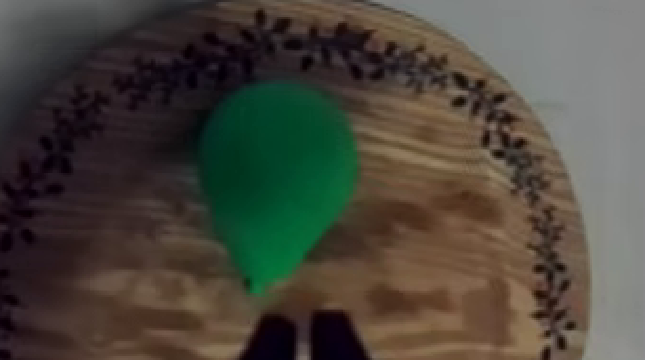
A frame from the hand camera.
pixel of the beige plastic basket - No beige plastic basket in view.
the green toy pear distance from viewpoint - 10 inches.
